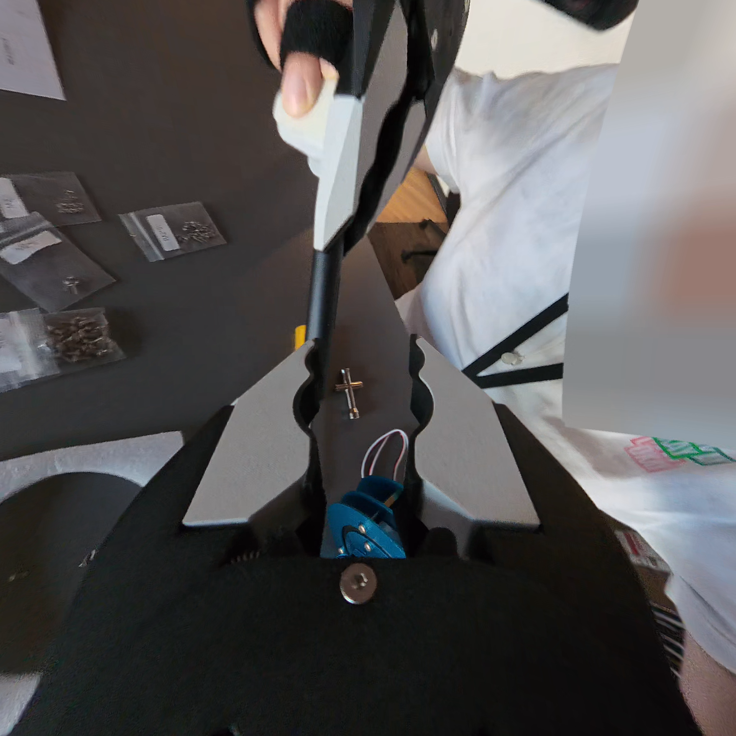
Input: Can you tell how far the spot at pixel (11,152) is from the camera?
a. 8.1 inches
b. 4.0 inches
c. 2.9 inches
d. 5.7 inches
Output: a.
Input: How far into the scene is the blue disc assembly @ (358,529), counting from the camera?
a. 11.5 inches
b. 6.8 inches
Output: b.
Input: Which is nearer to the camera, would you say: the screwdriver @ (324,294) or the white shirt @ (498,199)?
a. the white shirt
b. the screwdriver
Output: b.
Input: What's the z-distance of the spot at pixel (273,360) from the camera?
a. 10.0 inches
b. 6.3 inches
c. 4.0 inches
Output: a.
